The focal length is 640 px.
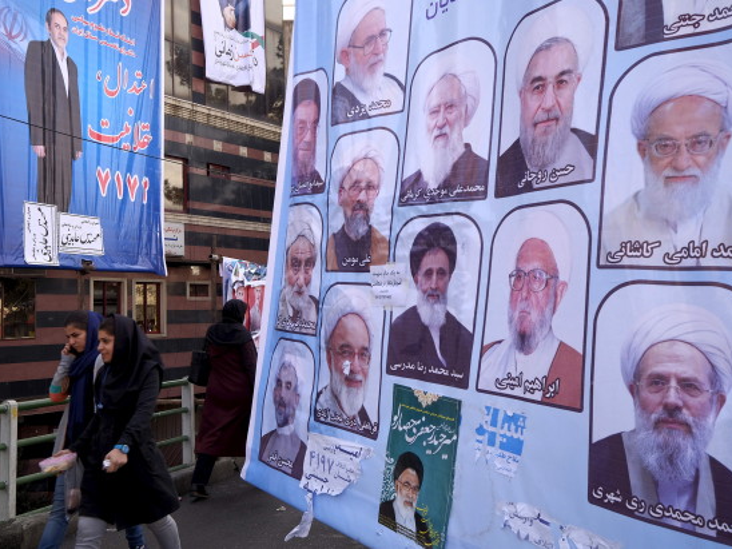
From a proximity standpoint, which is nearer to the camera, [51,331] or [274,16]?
[51,331]

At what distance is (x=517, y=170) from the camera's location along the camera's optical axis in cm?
226

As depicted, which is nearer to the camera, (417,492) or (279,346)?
(417,492)

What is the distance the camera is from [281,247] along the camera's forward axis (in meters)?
3.41

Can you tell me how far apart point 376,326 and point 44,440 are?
329 cm

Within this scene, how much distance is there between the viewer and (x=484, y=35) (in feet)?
7.89

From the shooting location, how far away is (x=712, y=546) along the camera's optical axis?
5.57 feet

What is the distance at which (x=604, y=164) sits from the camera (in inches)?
78.8

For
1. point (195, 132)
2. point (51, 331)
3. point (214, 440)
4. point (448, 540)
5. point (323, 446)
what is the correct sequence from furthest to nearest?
1. point (195, 132)
2. point (51, 331)
3. point (214, 440)
4. point (323, 446)
5. point (448, 540)

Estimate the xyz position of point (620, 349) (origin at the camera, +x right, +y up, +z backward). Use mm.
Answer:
(747, -220, -1915)

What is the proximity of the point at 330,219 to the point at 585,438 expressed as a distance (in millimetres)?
1588

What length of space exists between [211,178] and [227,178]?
0.57 metres

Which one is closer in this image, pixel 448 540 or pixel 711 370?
pixel 711 370

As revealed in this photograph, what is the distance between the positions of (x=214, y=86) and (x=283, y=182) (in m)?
15.7

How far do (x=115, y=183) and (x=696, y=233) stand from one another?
11.3 meters

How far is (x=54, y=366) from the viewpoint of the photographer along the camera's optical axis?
13.9m

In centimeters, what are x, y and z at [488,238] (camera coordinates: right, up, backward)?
(44, 13, -233)

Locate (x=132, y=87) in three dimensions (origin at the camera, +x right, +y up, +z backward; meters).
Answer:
(-4.34, 3.48, -11.78)

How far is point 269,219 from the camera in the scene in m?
19.6

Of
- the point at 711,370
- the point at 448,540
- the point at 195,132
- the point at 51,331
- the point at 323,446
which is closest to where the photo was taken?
the point at 711,370

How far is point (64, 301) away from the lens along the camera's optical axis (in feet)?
46.8

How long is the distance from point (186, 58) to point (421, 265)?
647 inches

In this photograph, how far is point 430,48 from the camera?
8.64ft
